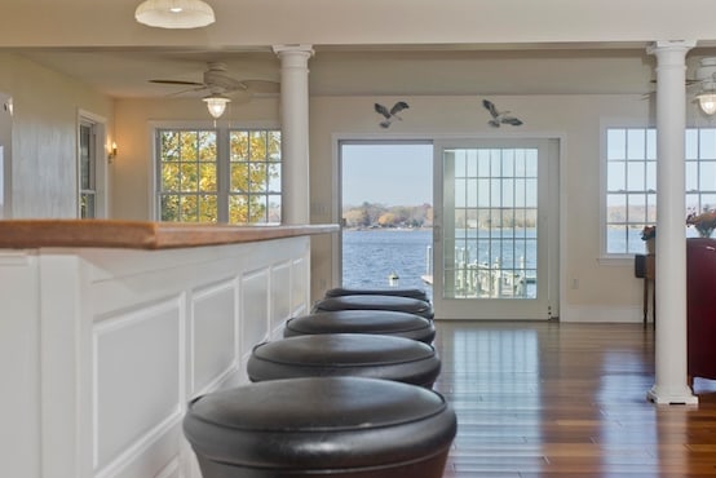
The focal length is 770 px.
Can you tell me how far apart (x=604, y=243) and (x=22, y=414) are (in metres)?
7.75

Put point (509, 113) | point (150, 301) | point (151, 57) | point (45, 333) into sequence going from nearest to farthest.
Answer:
point (45, 333) → point (150, 301) → point (151, 57) → point (509, 113)

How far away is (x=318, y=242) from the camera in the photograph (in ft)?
26.5

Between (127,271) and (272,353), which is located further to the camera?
(272,353)

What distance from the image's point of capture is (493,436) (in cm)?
375

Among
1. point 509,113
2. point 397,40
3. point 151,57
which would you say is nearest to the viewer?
point 397,40

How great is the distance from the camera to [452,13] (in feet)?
14.8

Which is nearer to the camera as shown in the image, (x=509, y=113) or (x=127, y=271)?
(x=127, y=271)

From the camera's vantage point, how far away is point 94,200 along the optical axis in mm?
7883

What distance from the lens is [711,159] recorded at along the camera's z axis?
317 inches

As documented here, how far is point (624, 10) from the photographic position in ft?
14.8

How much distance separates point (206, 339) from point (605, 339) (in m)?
5.87

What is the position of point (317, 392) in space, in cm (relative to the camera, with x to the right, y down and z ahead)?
(-6, 24, 119)

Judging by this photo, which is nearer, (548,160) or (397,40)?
(397,40)

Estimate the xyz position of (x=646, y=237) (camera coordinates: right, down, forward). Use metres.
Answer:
(2.79, -0.02, 7.48)

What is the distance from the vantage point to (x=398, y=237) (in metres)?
16.1

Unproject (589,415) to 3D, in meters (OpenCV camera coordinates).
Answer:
(1.25, 0.95, 4.16)

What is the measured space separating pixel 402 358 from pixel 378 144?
22.6ft

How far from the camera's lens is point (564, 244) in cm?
807

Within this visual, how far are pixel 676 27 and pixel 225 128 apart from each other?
4.92 m

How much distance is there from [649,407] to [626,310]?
12.7 feet

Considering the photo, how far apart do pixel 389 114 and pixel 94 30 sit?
4.03 meters

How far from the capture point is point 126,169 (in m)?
8.20
